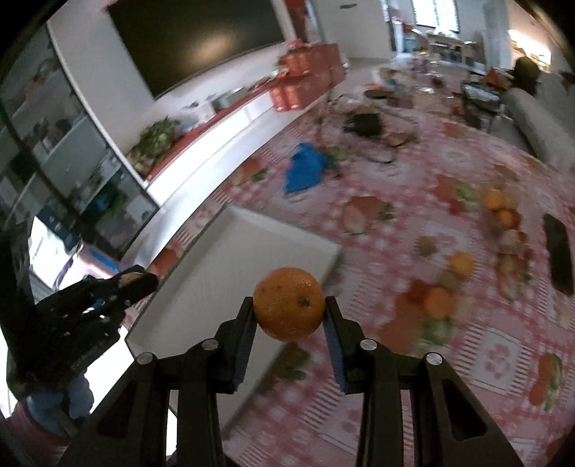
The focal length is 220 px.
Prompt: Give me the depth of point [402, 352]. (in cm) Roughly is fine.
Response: 19

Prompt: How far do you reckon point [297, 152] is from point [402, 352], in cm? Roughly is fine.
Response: 38

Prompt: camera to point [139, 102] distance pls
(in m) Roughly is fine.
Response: 1.10

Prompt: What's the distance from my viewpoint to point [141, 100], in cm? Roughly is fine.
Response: 110

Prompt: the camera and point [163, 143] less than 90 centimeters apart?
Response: no

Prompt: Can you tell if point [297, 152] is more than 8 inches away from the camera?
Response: yes

